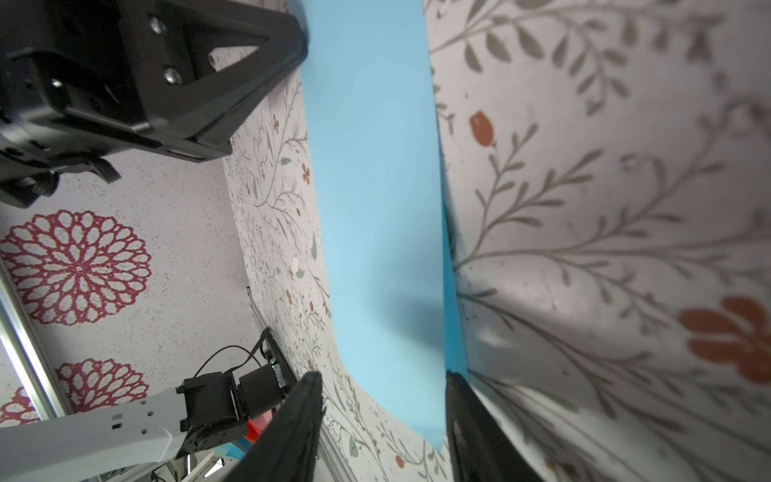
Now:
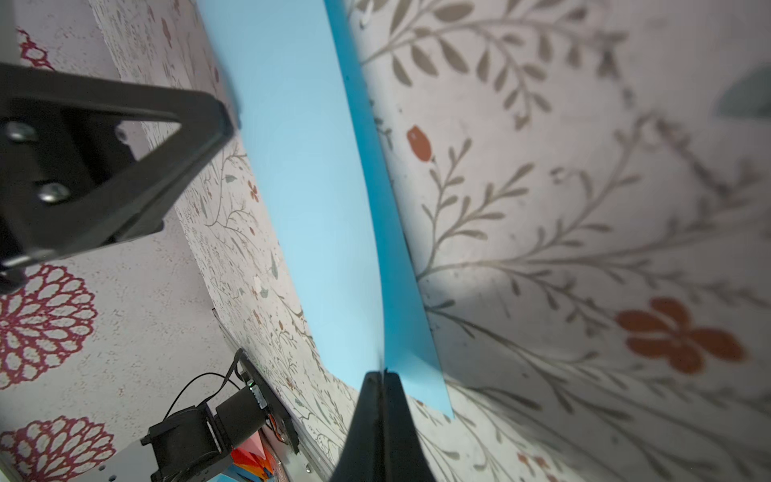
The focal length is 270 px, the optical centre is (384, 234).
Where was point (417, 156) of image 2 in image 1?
[478, 141]
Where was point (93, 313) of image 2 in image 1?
[148, 273]
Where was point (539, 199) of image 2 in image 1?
[604, 187]
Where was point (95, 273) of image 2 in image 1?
[154, 237]
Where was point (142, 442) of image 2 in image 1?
[177, 391]
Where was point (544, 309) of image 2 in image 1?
[596, 303]
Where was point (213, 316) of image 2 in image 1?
[246, 294]
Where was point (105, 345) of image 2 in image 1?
[153, 303]
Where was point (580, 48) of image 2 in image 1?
[670, 32]
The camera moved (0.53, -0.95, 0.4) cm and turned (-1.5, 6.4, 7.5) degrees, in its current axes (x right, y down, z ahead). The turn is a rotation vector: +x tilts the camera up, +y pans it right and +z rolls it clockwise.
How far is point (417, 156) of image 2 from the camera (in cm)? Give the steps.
In image 1: (478, 141)
Lens distortion: small
Without the rotation = (478, 141) rotated by (1.5, -6.4, -7.5) degrees = (433, 127)
Disparity in y = 127 - 156 = -29 px
Pixels from centre = 127 - 234 = -107 px
Depth = (focal length · move down - pixels from centre · move ahead) / disparity = (270 · (-0.95) - (-107) · 0.4) / (-29) = (-256.5 - (-42.8)) / (-29) = -213.7 / (-29) = 7.4 cm
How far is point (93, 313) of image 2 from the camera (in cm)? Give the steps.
In image 1: (148, 273)
Lens distortion: small
Without the rotation = (148, 273) rotated by (1.5, -6.4, -7.5) degrees = (98, 306)
Disparity in y = 306 - 313 = -7 px, too small to triangulate
Estimated depth ≈ 51.2 cm
